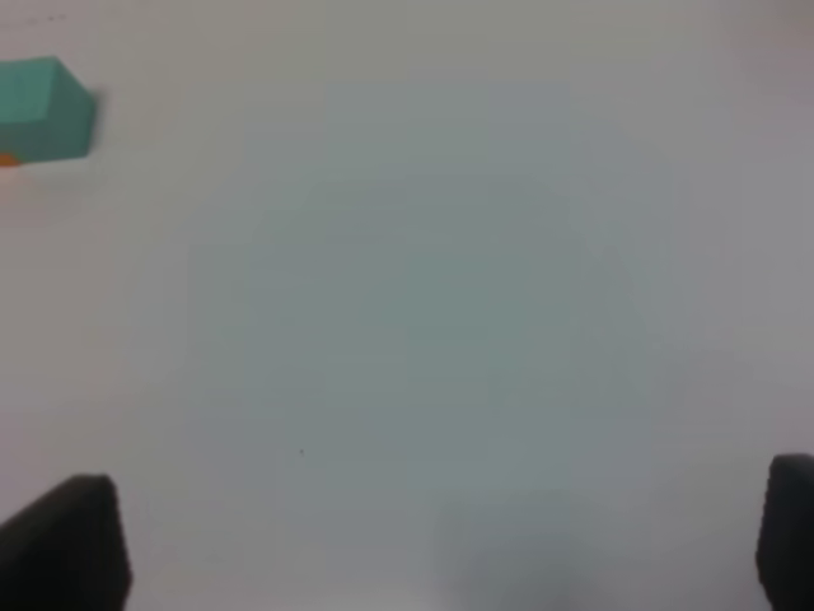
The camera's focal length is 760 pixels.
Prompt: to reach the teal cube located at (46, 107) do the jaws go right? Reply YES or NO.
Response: NO.

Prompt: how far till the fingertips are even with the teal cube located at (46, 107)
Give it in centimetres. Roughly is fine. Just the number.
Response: 34

